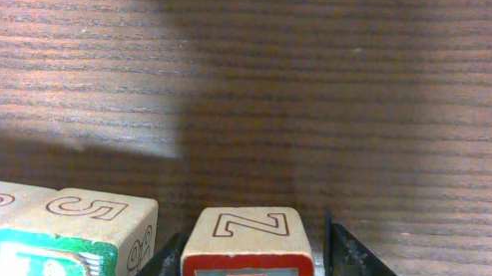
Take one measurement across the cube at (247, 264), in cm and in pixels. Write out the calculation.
Physical size ≈ 2.9 cm
Edges: (182, 264), (312, 264)
Size in the image = 312 - 182 = 130 px
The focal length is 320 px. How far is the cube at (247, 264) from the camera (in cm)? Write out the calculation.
Depth = focal length * physical size / size in the image = 320 * 2.9 / 130 = 7.1 cm
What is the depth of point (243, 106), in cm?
9.7
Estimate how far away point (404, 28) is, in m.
0.09
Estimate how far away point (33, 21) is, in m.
0.09
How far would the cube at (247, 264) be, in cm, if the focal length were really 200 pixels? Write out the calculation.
Depth = focal length * physical size / size in the image = 200 * 2.9 / 130 = 4.5 cm
